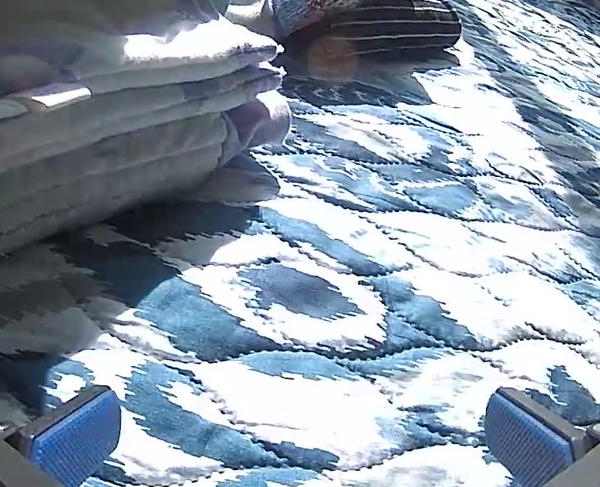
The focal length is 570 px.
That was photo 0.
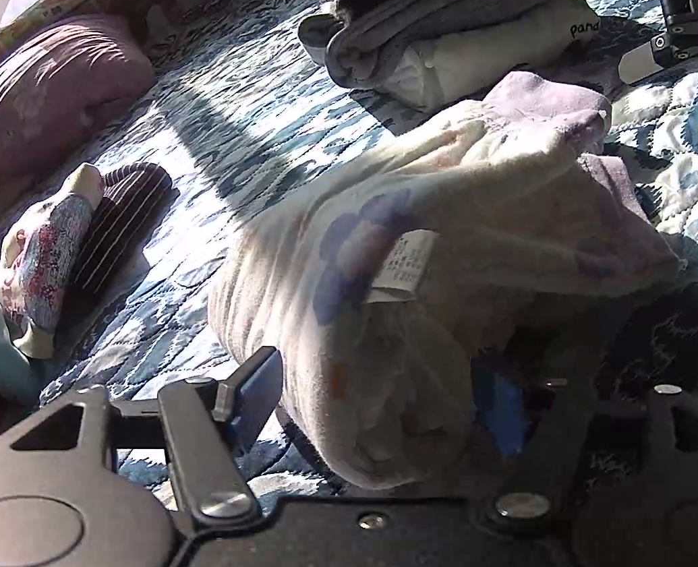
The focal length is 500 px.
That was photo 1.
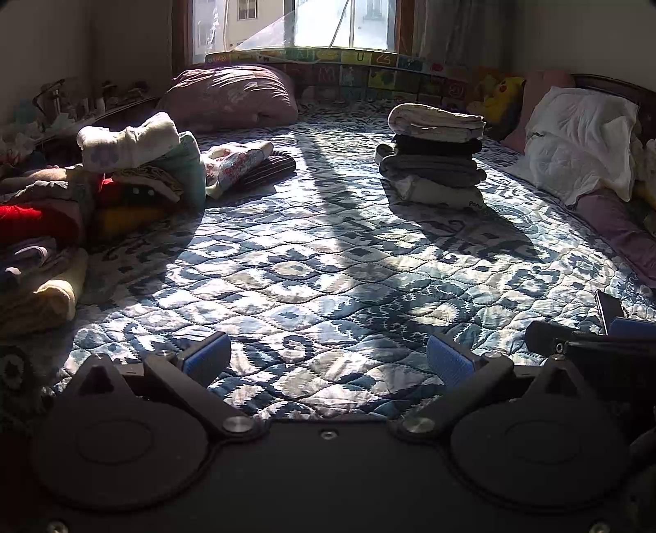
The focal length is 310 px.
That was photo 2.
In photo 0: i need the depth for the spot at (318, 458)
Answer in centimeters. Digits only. 17
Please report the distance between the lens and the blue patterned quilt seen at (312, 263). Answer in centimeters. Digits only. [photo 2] 47
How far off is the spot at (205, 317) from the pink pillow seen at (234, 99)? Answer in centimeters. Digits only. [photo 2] 117
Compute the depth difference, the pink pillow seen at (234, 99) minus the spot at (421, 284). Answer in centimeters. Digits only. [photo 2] 74
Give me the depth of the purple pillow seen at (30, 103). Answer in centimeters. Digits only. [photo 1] 93
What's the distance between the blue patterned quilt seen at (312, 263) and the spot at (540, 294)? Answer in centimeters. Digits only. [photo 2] 39
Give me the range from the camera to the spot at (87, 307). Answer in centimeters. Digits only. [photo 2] 36
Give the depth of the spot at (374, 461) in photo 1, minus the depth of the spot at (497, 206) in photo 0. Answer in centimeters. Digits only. -15
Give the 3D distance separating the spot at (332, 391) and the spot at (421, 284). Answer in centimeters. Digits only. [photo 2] 22
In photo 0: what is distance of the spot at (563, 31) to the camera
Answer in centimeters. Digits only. 86
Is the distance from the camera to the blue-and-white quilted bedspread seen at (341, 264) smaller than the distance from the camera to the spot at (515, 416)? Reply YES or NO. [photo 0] NO
